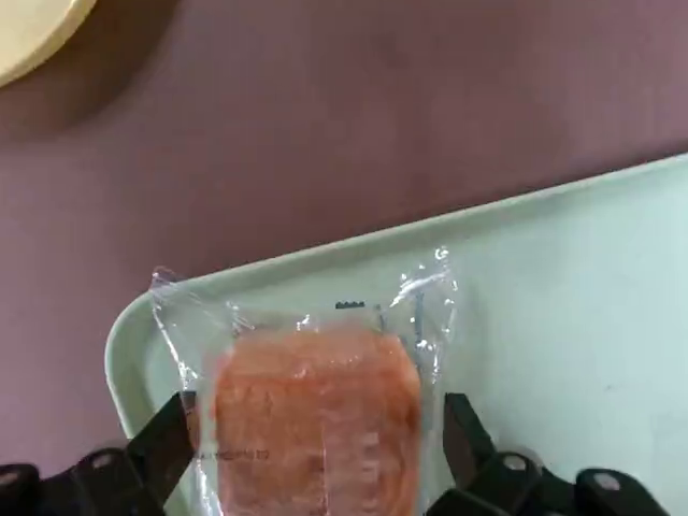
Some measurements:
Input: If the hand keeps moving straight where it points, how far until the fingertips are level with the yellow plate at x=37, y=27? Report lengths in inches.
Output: Around 0.6 inches
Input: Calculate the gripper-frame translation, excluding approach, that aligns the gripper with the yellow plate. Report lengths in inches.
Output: Left 4.2 inches, up 5.4 inches
